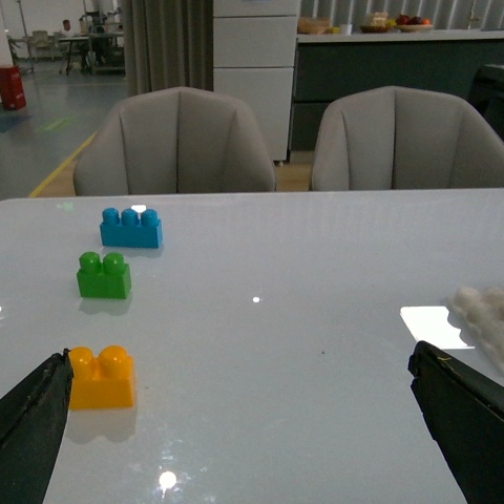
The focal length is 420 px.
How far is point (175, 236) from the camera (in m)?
0.730
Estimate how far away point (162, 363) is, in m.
0.456
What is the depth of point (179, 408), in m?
0.401
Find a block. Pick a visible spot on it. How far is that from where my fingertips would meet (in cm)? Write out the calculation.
Where the fingertips would meet: at (229, 346), depth ≈ 10.2 cm
Block: at (134, 231), depth ≈ 67.0 cm
Forward = object depth - fingertip depth = 67.0 - 10.2 = 56.8 cm
Right of the fingertips ≈ -10.1 cm
Down from the fingertips ≈ -6.4 cm
Straight-line distance = √(forward² + right² + down²) = √(56.8² + (-10.1)² + (-6.4)²) = 58.0 cm
